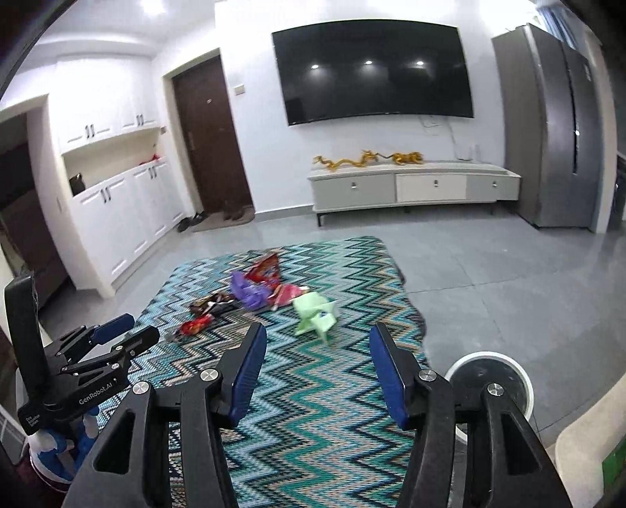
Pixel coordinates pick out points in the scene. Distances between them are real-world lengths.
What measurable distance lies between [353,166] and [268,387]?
1.778 m

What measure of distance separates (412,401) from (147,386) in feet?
0.326

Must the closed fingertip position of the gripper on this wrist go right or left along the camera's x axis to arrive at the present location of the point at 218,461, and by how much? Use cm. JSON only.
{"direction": "left", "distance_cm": 2.9}

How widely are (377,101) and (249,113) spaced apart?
104.8 centimetres

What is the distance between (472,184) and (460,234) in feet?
1.588

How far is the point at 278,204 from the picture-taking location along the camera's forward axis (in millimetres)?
2129

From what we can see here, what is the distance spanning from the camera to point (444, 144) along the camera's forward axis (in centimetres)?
163.8

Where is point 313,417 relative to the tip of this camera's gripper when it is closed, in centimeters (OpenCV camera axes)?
(-0.7, 14.0, 11.4)

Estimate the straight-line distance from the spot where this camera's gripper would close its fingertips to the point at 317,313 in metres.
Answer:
0.223

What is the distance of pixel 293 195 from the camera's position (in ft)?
6.772

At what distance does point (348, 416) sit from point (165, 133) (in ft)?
10.402

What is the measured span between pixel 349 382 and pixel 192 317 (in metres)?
0.341

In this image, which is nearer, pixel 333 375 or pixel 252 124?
pixel 333 375

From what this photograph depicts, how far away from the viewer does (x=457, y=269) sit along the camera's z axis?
114.9 centimetres

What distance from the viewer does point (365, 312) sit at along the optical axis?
38.1 cm

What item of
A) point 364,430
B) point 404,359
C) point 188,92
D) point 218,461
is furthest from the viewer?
point 188,92

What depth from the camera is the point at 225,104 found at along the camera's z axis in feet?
6.910

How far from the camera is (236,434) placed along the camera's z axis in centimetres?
22.9

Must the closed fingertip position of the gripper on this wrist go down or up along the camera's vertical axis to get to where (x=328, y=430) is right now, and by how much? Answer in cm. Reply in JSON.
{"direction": "down", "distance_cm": 14.8}

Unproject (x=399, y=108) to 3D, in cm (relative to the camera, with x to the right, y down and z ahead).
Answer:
(62.9, -122.5, 150.0)

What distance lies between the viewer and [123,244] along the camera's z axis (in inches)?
66.86

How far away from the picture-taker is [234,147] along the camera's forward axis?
2385 millimetres

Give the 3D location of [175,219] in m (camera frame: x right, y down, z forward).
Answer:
(-1.710, -0.570, 2.499)

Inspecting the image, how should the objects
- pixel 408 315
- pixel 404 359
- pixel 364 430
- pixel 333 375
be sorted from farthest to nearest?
pixel 408 315, pixel 333 375, pixel 364 430, pixel 404 359

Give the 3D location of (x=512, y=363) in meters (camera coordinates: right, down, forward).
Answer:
(0.469, 0.234, 0.405)

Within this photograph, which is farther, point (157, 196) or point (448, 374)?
point (157, 196)

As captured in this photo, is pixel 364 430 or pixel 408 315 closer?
pixel 364 430
